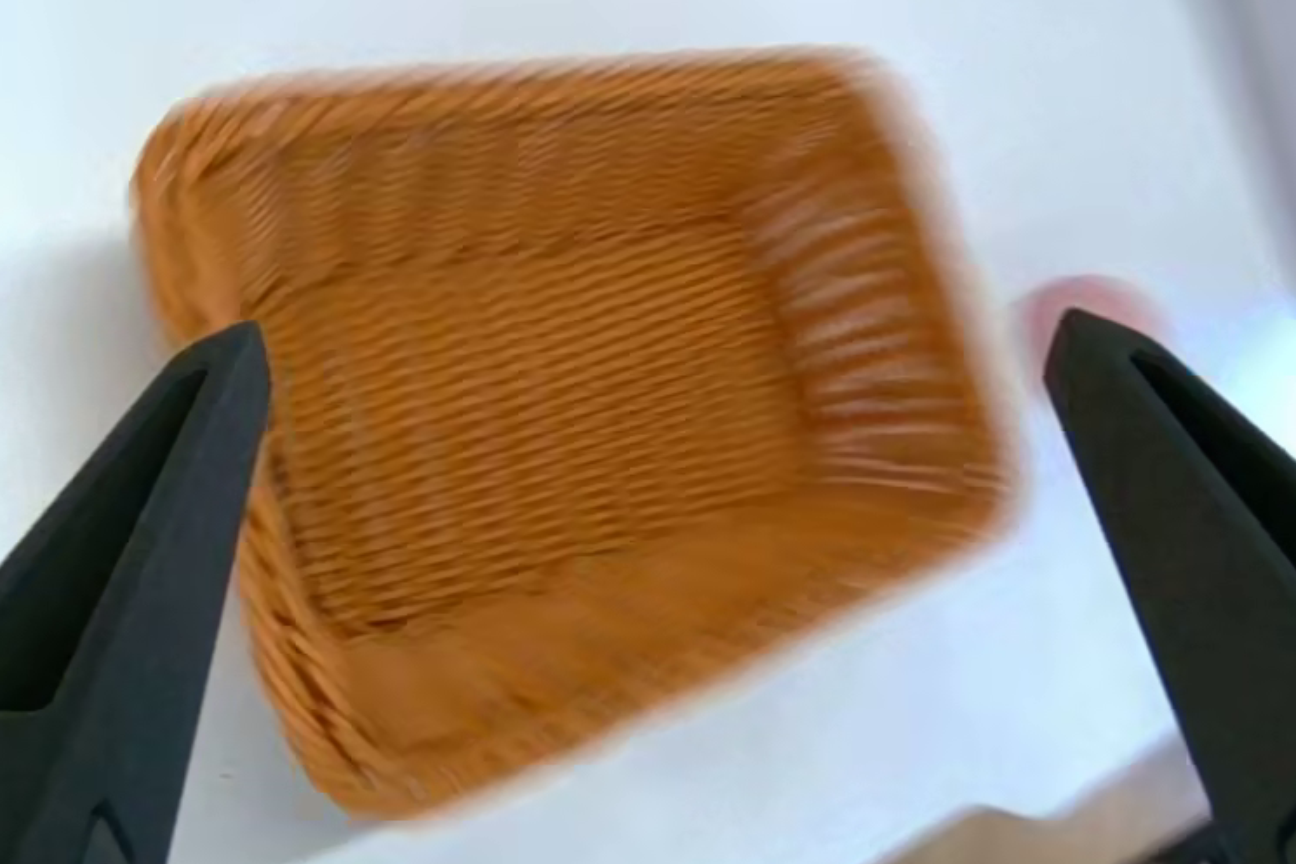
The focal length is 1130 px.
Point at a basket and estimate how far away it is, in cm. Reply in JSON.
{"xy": [632, 438], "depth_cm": 44.5}
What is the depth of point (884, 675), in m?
0.500
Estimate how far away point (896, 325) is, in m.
0.450
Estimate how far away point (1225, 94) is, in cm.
77.1
